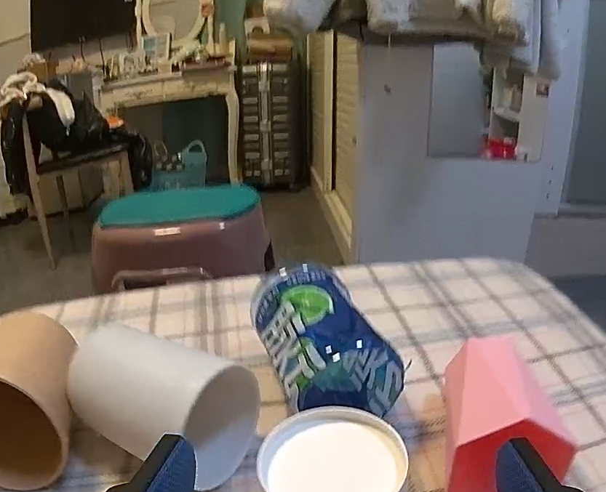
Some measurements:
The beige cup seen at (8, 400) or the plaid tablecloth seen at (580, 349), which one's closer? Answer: The beige cup
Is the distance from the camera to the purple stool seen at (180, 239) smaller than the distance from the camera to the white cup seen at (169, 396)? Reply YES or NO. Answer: NO
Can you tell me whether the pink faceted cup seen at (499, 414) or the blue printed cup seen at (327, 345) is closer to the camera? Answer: The pink faceted cup
